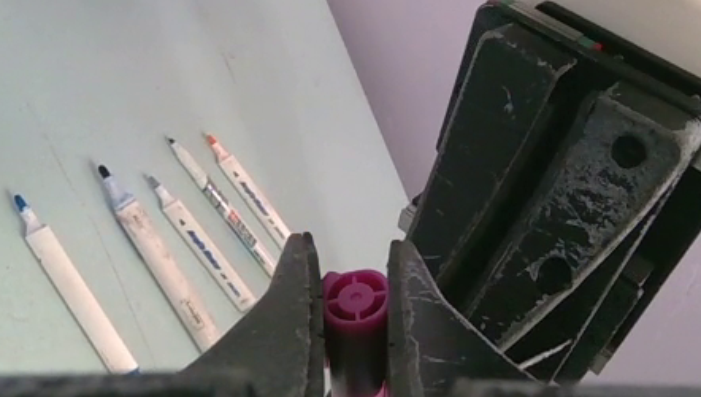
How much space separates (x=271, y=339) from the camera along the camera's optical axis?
9.1 centimetres

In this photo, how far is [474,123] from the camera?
16.2cm

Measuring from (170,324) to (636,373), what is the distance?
54.1 cm

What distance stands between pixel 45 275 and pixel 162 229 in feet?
0.295

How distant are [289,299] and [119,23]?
0.406 meters

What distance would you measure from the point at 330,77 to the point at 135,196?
338mm

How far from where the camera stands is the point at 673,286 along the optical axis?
2.317 feet

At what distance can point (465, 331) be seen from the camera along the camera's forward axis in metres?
0.094

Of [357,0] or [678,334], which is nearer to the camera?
[678,334]

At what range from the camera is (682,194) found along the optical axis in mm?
171

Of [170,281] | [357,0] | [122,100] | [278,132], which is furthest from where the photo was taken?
[357,0]

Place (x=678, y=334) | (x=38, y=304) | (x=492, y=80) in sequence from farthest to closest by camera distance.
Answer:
(x=678, y=334), (x=38, y=304), (x=492, y=80)

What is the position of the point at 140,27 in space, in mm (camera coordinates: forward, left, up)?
(478, 147, 120)

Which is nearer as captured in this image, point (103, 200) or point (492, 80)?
point (492, 80)

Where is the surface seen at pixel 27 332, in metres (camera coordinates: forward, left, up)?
(0.327, 0.152, -0.063)

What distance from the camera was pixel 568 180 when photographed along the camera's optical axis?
152 mm

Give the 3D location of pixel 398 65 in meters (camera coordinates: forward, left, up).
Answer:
(0.796, -0.057, 0.156)

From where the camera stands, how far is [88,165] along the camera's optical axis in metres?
0.393

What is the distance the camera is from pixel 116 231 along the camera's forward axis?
0.395 meters

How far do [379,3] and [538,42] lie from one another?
67.1cm

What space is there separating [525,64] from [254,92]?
1.449 ft

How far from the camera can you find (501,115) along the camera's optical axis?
158mm

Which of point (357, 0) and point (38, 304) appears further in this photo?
point (357, 0)
